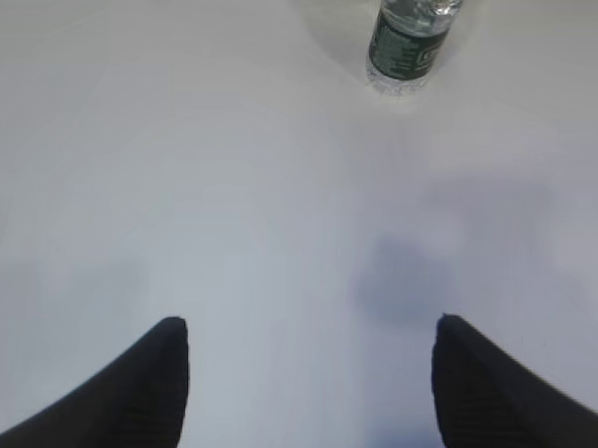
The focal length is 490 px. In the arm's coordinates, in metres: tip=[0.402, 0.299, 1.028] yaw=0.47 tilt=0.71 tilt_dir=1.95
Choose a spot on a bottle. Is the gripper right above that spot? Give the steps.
Bottle: at (412, 27)
Where the gripper would land: (279, 382)
Error right in the image ~ 0.092 m
Error up in the image ~ 0.254 m
Image right, in the arm's axes = (cos(yaw), sin(yaw)) = (cos(0.47), sin(0.47)) = (0.892, 0.453)
Image up, in the arm's axes = (-sin(yaw), cos(yaw)) = (-0.453, 0.892)
Move = error right * image right + error up * image up = 0.092 * (0.892, 0.453) + 0.254 * (-0.453, 0.892) = (-0.033, 0.268) m
Goal = tip + move = (0.402, 0.299) + (-0.033, 0.268) = (0.369, 0.567) m
Length of the move = sqrt((-0.033)**2 + 0.268**2) = 0.270 m
Lined up (within 0.02 m)? 0.270 >= 0.02, so no
